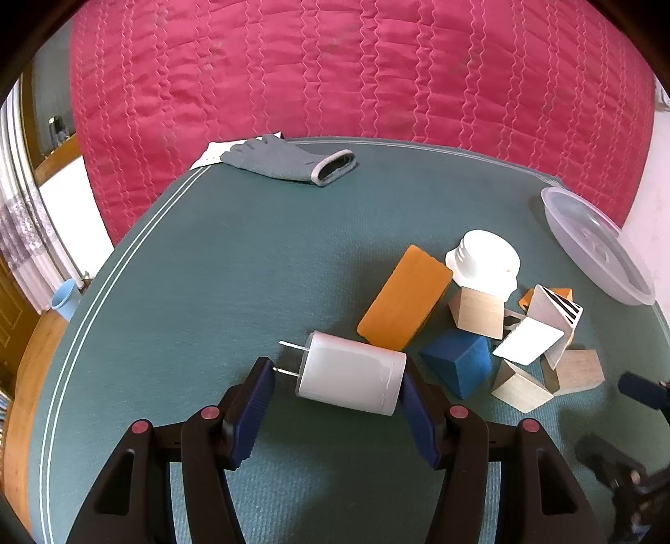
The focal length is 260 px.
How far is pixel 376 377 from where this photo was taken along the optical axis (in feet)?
0.325

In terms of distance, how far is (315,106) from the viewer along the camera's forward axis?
0.367 metres

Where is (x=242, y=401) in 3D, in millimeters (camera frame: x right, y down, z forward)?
(-32, 37, 79)

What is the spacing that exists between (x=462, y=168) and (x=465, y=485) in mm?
411

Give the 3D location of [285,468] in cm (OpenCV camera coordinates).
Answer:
(-2.3, 8.0, 9.7)

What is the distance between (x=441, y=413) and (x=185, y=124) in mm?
575

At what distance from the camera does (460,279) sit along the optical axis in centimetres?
17.2

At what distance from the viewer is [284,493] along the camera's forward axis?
89mm

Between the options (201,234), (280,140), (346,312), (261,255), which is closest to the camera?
(346,312)

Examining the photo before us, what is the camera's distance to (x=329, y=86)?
0.340m

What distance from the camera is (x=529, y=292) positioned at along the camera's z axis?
16.6cm

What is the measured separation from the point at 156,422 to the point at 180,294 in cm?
9.4

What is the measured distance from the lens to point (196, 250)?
19.7 centimetres

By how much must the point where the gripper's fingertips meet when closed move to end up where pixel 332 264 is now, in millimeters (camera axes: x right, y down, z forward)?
(-2, -56, 54)

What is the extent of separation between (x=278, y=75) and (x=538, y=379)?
1.735ft

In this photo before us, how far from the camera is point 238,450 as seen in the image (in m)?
0.063

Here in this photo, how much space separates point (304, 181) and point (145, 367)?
0.231 meters

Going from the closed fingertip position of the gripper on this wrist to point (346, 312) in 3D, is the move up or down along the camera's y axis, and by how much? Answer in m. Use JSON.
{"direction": "up", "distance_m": 0.023}

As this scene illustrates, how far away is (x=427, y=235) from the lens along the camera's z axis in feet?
0.690

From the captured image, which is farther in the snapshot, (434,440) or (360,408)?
(360,408)

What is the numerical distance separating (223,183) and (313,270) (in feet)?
0.682

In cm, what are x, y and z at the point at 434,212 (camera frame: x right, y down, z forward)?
(9.8, -8.1, 23.6)

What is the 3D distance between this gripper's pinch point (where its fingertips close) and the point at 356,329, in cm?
2.5

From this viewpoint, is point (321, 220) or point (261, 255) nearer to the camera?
point (261, 255)

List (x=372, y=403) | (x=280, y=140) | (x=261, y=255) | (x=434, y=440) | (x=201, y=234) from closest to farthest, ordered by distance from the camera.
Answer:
(x=434, y=440)
(x=372, y=403)
(x=261, y=255)
(x=201, y=234)
(x=280, y=140)

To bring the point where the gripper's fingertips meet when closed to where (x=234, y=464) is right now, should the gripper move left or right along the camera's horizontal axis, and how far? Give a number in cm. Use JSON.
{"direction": "left", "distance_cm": 2.9}

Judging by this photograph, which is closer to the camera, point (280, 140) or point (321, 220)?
point (321, 220)
